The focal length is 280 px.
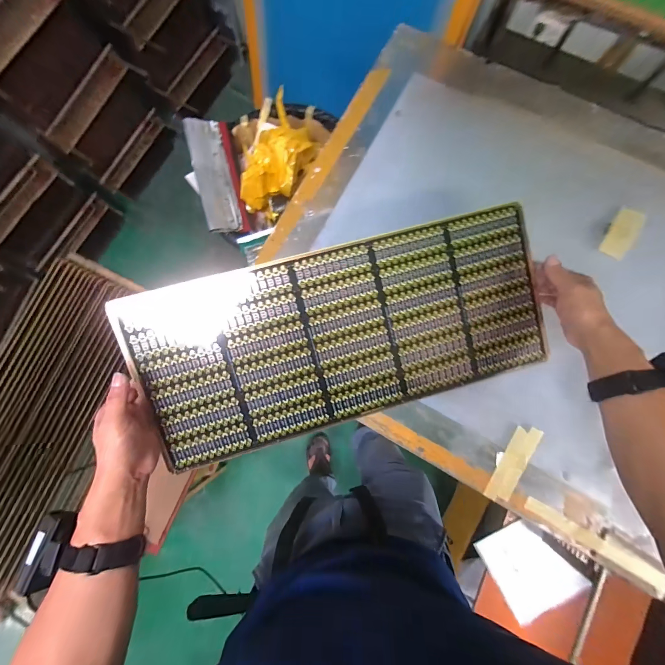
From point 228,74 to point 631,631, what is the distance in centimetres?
245.6

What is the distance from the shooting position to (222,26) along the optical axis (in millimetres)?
1401

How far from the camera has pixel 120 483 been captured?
33.2 cm

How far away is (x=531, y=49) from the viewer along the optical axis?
643 mm

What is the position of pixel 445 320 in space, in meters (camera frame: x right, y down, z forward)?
(0.175, -0.019, 0.438)

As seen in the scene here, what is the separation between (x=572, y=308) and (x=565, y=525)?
0.330 m

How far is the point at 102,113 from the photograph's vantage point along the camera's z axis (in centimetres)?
115.0

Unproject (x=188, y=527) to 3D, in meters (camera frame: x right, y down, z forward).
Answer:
(-0.610, 0.830, 1.205)

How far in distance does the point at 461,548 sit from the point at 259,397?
0.976 meters

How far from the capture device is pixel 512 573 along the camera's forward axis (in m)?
0.736

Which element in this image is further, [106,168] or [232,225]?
[106,168]

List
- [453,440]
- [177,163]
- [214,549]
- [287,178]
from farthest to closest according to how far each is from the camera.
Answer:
[177,163], [214,549], [287,178], [453,440]

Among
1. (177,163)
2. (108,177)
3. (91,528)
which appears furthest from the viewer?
(177,163)

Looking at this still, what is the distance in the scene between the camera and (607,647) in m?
0.506

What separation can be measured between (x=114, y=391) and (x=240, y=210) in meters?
0.661

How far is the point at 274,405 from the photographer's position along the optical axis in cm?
41.9

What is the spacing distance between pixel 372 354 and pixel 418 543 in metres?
0.316

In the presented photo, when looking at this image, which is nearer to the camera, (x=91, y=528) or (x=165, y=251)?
(x=91, y=528)

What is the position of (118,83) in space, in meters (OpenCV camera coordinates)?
(-0.867, -1.009, 1.147)

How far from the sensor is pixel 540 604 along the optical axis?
2.303ft

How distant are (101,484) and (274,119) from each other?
1.013 meters

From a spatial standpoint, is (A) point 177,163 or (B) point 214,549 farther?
(A) point 177,163

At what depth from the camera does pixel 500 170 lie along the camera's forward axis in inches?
23.08
